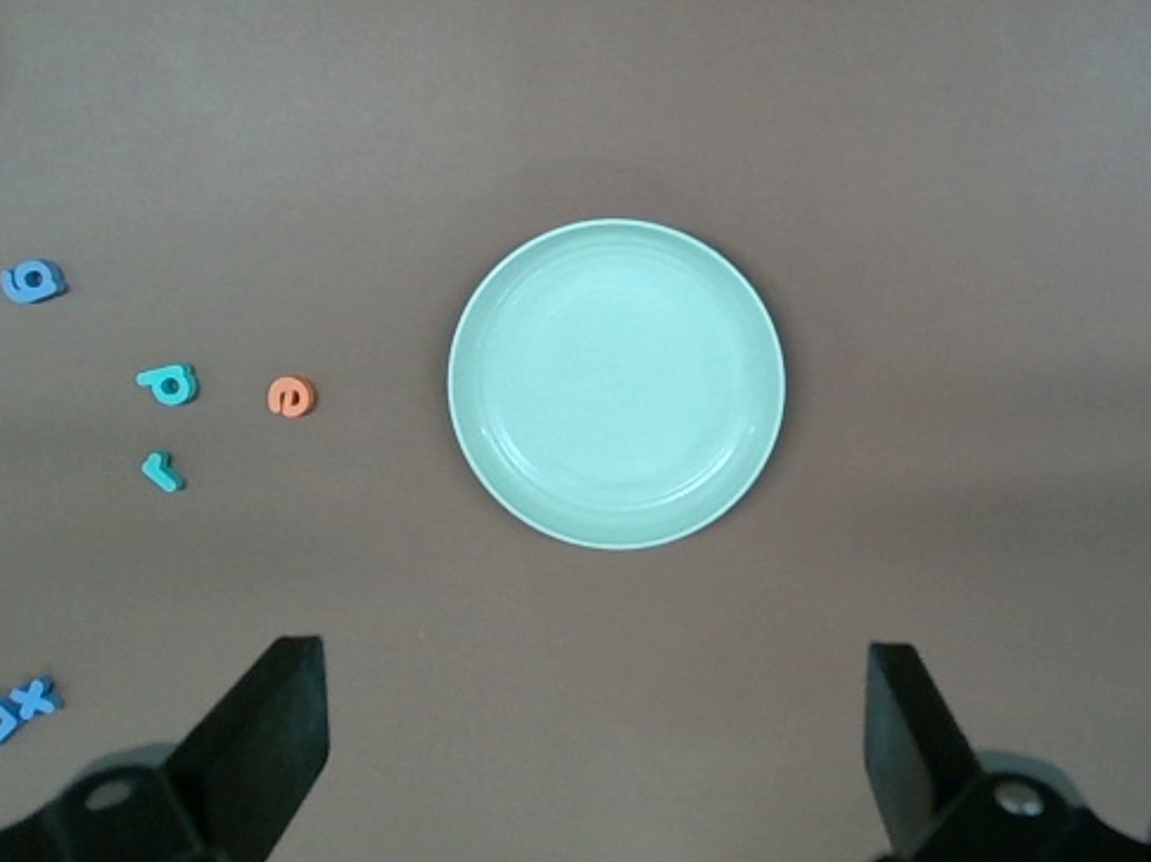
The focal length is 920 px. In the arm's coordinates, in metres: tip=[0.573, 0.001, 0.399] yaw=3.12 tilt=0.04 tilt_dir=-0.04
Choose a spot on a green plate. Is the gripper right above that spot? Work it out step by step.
Green plate: at (615, 359)
Where the gripper would land: (671, 352)
Offset right in the image ~ -0.034 m
Offset up in the image ~ -0.005 m
Image right, in the arm's axes = (cos(yaw), sin(yaw)) = (cos(3.12), sin(3.12)) = (-1.000, 0.022)
Image up, in the arm's axes = (-sin(yaw), cos(yaw)) = (-0.022, -1.000)
Move = offset right * image right + offset up * image up = -0.034 * (-1.000, 0.022) + (-0.005) * (-0.022, -1.000) = (0.034, 0.004) m
Target = tip + move = (0.573, 0.001) + (0.034, 0.004) = (0.607, 0.005) m
Distance to move = sqrt(0.034**2 + 0.004**2) = 0.034 m
Lined up (within 0.02 m)? 0.034 >= 0.02, so no
